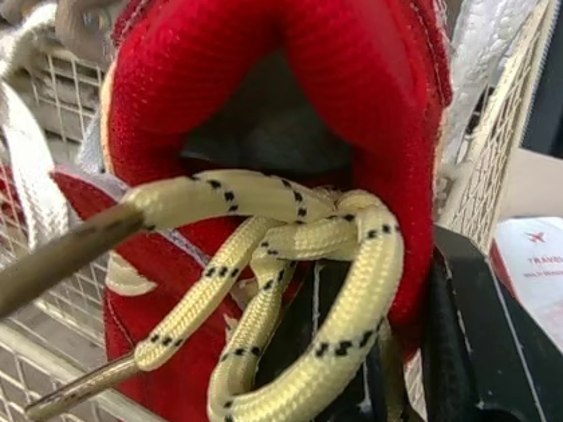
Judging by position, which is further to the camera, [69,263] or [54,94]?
[54,94]

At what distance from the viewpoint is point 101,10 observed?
0.501 ft

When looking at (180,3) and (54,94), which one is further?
(54,94)

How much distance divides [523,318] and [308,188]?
0.112 ft

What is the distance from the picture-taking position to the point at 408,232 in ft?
0.228

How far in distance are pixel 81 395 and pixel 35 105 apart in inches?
4.51

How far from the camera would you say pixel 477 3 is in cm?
12.8

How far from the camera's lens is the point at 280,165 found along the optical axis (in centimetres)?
7.6

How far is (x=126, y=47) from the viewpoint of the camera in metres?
0.066

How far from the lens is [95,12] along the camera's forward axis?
0.500 feet

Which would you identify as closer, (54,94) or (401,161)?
(401,161)

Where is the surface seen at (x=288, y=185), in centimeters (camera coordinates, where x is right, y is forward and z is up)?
(0.1, 6.9, 0.3)

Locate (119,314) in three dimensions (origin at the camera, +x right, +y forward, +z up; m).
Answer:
(-0.035, 0.120, -0.023)

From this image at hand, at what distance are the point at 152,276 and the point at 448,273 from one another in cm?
5.5

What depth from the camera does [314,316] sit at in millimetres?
66

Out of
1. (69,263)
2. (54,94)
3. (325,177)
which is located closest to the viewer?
(69,263)

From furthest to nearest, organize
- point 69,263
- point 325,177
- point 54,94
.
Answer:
point 54,94 > point 325,177 > point 69,263

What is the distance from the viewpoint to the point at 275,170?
7.7 cm

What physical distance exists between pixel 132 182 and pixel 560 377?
62mm

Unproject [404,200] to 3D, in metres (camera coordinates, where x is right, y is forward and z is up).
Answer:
(0.016, 0.067, 0.001)

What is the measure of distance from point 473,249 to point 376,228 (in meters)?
0.022

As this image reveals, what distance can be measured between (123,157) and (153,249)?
0.90 inches

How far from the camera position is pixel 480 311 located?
66 mm
